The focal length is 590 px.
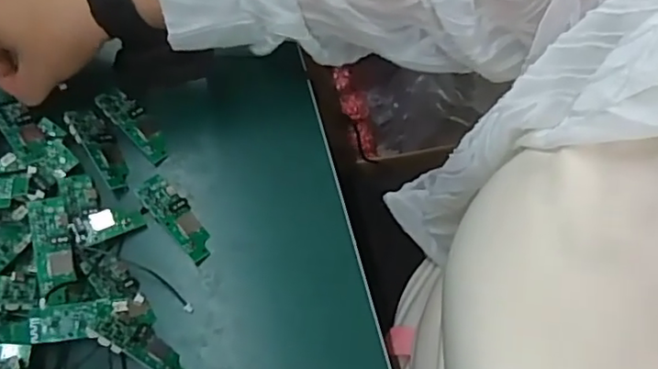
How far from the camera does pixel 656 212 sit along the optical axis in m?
0.231

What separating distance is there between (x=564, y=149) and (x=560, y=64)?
4.3cm

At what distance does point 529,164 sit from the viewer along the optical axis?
29.9 centimetres

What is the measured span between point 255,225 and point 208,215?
35 mm

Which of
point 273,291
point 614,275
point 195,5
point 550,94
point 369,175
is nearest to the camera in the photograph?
point 614,275

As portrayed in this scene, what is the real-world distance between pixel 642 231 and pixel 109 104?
1.205ft

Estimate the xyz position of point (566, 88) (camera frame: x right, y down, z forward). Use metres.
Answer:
(0.118, -0.047, 0.295)

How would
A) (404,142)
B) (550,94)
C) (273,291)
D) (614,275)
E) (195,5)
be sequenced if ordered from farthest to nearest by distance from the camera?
1. (404,142)
2. (273,291)
3. (195,5)
4. (550,94)
5. (614,275)

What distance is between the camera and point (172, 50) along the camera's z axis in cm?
39.3

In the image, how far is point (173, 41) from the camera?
1.260 feet

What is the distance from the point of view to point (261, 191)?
43.9 cm

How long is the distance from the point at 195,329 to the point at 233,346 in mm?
29

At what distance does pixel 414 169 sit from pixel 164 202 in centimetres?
50.7

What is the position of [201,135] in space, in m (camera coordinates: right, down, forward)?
(-0.098, -0.038, 0.449)

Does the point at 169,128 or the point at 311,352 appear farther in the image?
the point at 169,128

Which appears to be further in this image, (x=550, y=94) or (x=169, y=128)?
(x=169, y=128)

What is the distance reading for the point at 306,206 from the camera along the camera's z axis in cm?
44.0

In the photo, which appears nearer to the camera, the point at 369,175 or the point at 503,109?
the point at 503,109

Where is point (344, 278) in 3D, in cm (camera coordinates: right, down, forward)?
(1.1, 6.8, 42.2)

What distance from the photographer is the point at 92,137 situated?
430mm

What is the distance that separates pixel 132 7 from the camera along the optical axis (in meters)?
0.371

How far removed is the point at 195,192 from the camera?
431 mm

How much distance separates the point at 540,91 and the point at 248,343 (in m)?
0.242
